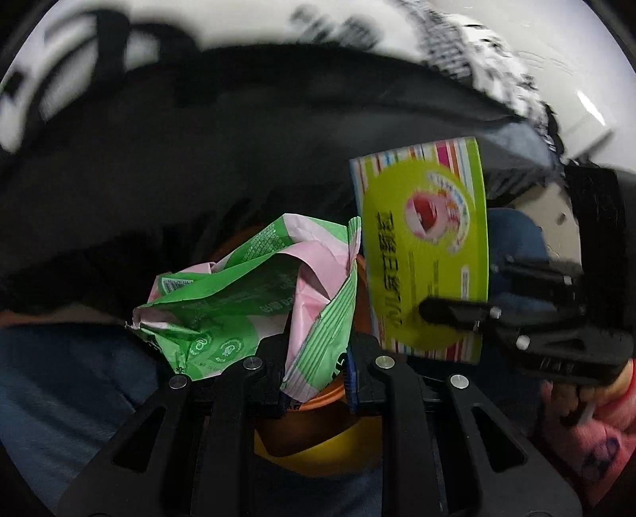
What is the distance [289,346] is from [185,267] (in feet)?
0.630

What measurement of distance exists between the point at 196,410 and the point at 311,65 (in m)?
0.149

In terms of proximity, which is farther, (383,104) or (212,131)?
(383,104)

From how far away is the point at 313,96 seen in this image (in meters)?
0.113

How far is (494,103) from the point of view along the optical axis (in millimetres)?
194

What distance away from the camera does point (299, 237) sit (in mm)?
107

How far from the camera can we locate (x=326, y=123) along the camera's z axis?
0.144 meters

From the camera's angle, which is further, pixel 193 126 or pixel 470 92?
pixel 470 92

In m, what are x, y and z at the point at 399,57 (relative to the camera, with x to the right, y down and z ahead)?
(0.049, -0.124, 0.107)

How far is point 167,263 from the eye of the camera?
21.4 centimetres

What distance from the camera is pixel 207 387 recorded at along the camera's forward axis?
67 millimetres

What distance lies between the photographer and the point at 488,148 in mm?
282

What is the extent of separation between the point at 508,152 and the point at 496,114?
0.548 feet

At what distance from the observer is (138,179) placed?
115 millimetres

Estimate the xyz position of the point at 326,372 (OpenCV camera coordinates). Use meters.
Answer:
(0.002, 0.042, 0.083)

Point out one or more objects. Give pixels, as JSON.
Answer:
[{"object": "box", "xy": [427, 254]}, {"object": "orange bin", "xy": [318, 397]}]

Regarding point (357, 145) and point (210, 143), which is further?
point (357, 145)

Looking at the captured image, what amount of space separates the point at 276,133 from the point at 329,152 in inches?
2.20
